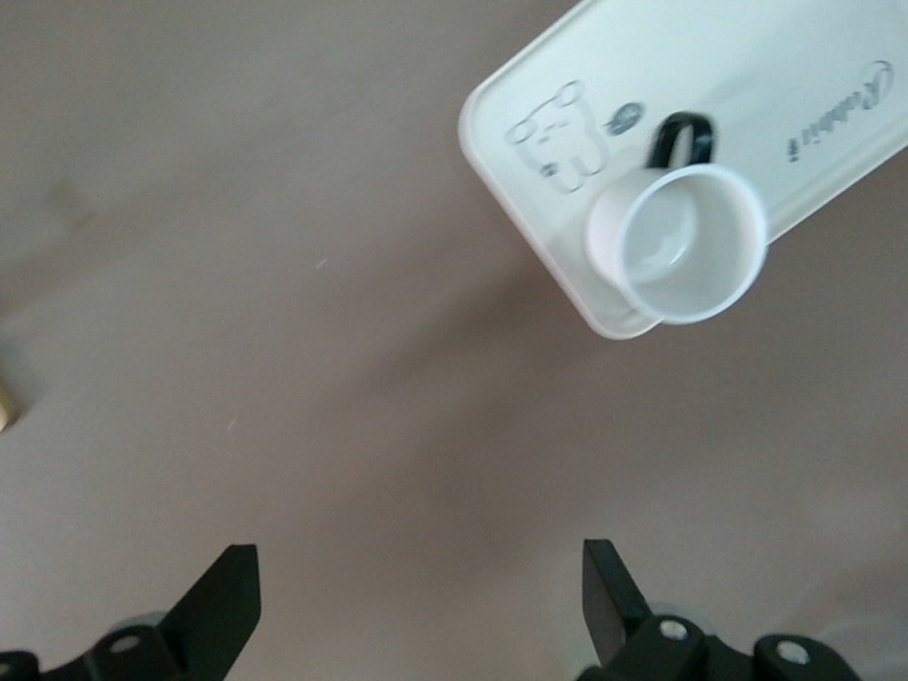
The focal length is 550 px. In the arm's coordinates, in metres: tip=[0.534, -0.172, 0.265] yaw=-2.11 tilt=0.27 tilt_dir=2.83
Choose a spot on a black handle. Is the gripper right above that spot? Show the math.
Black handle: pixel (701, 142)
Where the gripper would land: (421, 307)
Error right in the image ≈ 0.178 m
Error up in the image ≈ 0.115 m
Image right, in the arm's axes = (cos(yaw), sin(yaw)) = (cos(-2.11), sin(-2.11)) = (-0.513, -0.858)
Image up, in the arm's axes = (-sin(yaw), cos(yaw)) = (0.858, -0.513)
Move = error right * image right + error up * image up = 0.178 * (-0.513, -0.858) + 0.115 * (0.858, -0.513) = (0.007, -0.212) m
Goal = tip + move = (0.534, -0.172) + (0.007, -0.212) = (0.541, -0.384) m
Distance to move = sqrt(0.007^2 + (-0.212)^2) = 0.212 m
Lined up (within 0.02 m)? 0.212 >= 0.02, so no
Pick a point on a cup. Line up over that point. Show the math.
Cup: pixel (676, 234)
Where the gripper would land: (421, 307)
Error right in the image ≈ 0.195 m
Error up in the image ≈ 0.049 m
Image right, in the arm's axes = (cos(yaw), sin(yaw)) = (cos(-2.11), sin(-2.11)) = (-0.513, -0.858)
Image up, in the arm's axes = (-sin(yaw), cos(yaw)) = (0.858, -0.513)
Move = error right * image right + error up * image up = 0.195 * (-0.513, -0.858) + 0.049 * (0.858, -0.513) = (-0.058, -0.192) m
Goal = tip + move = (0.534, -0.172) + (-0.058, -0.192) = (0.476, -0.364) m
Distance to move = sqrt((-0.058)^2 + (-0.192)^2) = 0.201 m
Lined up before moving (within 0.02 m)? 0.201 >= 0.02, so no
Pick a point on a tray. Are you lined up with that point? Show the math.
Tray: pixel (799, 81)
Where the gripper would land: (421, 307)
Error right in the image ≈ 0.275 m
Error up in the image ≈ 0.154 m
Image right, in the arm's axes = (cos(yaw), sin(yaw)) = (cos(-2.11), sin(-2.11)) = (-0.513, -0.858)
Image up, in the arm's axes = (-sin(yaw), cos(yaw)) = (0.858, -0.513)
Move = error right * image right + error up * image up = 0.275 * (-0.513, -0.858) + 0.154 * (0.858, -0.513) = (-0.009, -0.315) m
Goal = tip + move = (0.534, -0.172) + (-0.009, -0.315) = (0.525, -0.487) m
Distance to move = sqrt((-0.009)^2 + (-0.315)^2) = 0.315 m
Lined up (within 0.02 m)? 0.315 >= 0.02, so no
